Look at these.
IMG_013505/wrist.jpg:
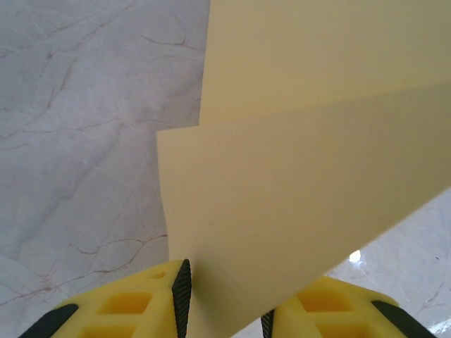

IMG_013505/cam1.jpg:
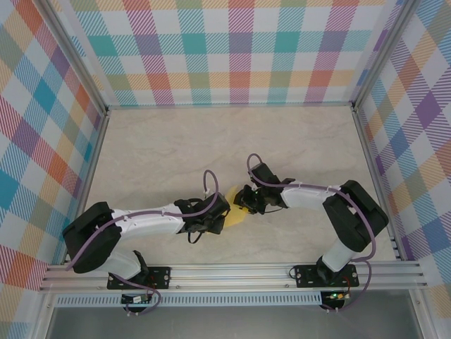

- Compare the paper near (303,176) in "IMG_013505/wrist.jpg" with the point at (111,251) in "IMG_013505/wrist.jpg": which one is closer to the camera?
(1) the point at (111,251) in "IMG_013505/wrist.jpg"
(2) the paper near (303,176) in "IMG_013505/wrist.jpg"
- (2)
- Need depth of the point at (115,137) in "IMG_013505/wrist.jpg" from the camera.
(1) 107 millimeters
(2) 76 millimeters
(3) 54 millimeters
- (1)
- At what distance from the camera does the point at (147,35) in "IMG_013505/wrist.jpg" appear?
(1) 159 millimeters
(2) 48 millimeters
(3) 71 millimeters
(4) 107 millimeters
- (4)
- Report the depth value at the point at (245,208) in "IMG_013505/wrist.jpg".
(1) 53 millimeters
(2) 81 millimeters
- (2)
